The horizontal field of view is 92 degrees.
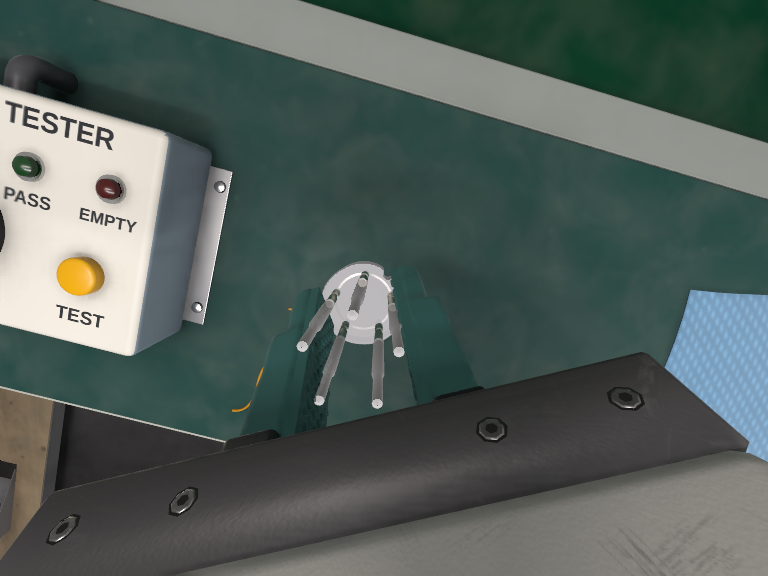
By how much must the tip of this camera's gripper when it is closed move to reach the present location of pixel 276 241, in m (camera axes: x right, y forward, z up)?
(-0.065, 0.103, 0.036)

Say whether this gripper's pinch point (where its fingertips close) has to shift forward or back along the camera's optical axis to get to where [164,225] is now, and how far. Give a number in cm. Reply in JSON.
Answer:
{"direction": "forward", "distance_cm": 5.7}

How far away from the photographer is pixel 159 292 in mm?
223

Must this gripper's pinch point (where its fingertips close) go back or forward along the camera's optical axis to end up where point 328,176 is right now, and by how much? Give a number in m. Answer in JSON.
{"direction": "forward", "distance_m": 0.096}

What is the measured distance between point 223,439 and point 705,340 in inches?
14.39

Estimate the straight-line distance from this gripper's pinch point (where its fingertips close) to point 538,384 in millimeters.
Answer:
98

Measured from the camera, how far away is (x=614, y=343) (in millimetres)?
269

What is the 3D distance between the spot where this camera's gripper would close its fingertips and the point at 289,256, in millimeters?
122

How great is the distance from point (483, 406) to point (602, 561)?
25 mm

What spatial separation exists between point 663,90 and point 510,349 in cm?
20.2

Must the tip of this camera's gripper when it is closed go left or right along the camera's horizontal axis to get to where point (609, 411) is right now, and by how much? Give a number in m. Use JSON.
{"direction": "right", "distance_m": 0.043}

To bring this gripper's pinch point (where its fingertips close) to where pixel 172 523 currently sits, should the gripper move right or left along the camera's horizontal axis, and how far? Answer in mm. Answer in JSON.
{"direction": "left", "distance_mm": 23}

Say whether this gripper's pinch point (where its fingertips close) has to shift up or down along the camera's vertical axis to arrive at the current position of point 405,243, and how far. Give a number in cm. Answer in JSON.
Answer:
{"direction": "up", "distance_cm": 3.5}

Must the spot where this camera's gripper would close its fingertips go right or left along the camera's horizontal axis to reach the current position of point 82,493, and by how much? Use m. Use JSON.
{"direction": "left", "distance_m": 0.044}

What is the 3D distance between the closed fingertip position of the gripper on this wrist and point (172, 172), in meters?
0.137

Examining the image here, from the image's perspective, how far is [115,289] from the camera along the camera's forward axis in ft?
0.676

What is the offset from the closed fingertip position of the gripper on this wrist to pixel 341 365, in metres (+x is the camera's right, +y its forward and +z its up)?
(-0.022, 0.120, -0.053)

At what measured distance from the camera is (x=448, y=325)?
0.343 ft

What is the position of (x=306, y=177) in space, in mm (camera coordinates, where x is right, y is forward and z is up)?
(-52, 248, 74)

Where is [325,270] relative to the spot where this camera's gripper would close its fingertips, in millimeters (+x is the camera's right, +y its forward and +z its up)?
(-32, 107, 16)
